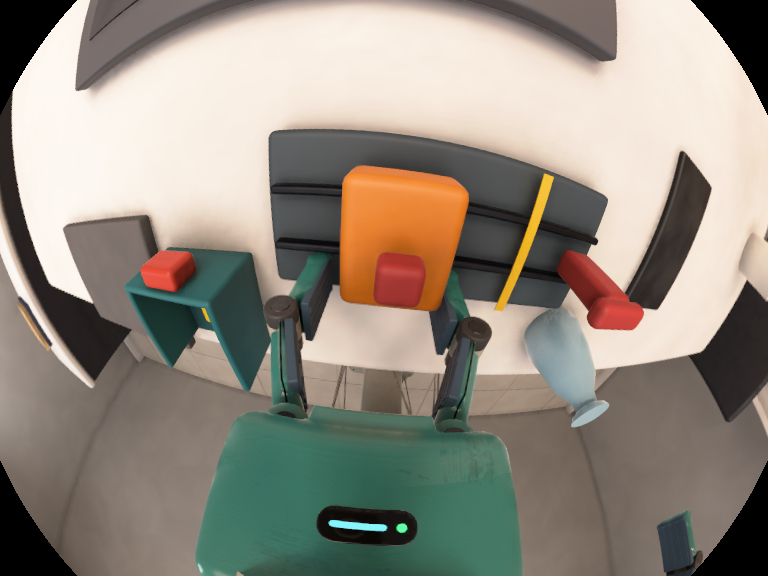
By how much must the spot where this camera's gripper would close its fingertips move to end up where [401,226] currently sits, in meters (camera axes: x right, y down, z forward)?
(0.008, -0.024, -0.044)

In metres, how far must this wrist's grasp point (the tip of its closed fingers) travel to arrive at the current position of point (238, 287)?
0.09

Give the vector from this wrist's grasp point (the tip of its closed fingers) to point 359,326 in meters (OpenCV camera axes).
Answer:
(-0.017, 0.029, 0.059)

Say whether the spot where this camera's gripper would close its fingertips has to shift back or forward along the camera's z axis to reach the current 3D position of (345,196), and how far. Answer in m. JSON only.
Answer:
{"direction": "back", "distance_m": 0.049}

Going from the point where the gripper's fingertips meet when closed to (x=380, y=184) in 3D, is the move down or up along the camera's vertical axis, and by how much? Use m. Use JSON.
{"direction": "up", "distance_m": 0.037}

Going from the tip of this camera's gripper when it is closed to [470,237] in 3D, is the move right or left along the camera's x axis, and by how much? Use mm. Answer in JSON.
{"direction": "right", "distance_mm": 48}

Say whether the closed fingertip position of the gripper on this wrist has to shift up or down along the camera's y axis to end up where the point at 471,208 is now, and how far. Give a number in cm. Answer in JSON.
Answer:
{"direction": "up", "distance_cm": 3.9}

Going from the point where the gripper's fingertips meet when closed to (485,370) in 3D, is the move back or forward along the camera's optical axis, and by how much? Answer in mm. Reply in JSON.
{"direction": "forward", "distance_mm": 90}

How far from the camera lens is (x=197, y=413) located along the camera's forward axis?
147.1 centimetres

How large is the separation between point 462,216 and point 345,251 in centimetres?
4.8

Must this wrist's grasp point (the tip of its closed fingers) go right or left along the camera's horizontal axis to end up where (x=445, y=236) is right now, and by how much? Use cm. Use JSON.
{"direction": "right", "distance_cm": 2.5}

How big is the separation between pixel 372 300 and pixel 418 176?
0.185ft

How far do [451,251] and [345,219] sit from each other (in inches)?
1.70

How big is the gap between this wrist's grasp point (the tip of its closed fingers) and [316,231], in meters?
0.05

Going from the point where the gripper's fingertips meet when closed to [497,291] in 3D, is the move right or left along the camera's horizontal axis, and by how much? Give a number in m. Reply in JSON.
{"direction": "right", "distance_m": 0.073}

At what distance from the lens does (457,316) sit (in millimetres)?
111

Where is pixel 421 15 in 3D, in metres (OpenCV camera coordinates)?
(0.019, -0.138, 0.073)

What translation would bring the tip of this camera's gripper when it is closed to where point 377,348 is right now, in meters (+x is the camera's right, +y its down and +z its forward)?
(-0.004, 0.050, 0.073)

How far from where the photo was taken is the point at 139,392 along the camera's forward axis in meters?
1.40

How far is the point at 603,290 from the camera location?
0.280ft
